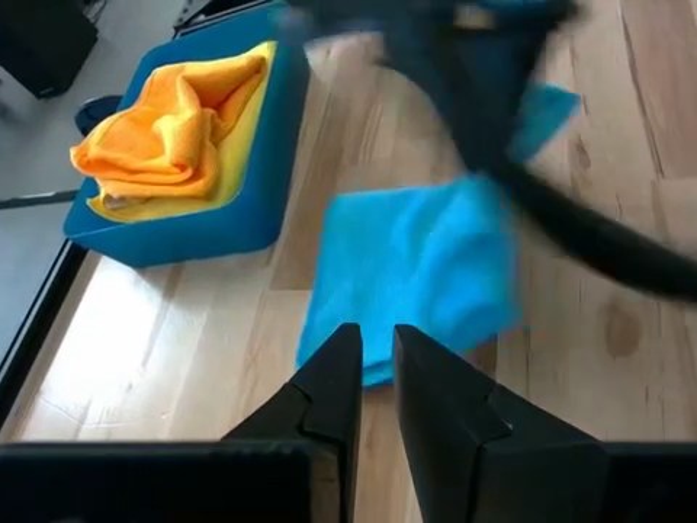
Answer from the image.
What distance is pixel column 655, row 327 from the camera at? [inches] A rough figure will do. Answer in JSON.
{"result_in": 10}
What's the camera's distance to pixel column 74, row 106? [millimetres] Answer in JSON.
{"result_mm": 2670}
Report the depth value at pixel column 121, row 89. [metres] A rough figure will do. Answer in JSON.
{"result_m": 2.56}
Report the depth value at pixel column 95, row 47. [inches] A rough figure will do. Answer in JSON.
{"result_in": 118}
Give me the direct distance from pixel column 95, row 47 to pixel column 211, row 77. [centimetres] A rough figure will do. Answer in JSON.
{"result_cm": 323}
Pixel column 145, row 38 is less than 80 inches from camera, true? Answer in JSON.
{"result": false}
